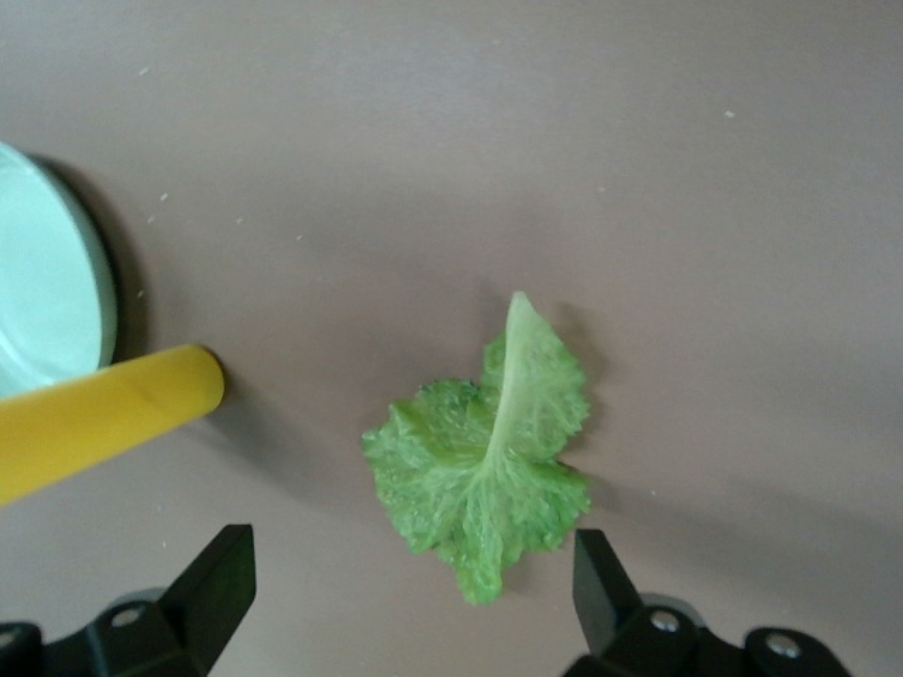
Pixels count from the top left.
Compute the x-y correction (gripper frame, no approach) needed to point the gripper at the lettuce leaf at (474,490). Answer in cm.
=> 2 centimetres right, 3 centimetres down
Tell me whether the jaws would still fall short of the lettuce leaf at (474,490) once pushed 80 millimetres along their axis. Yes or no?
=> yes
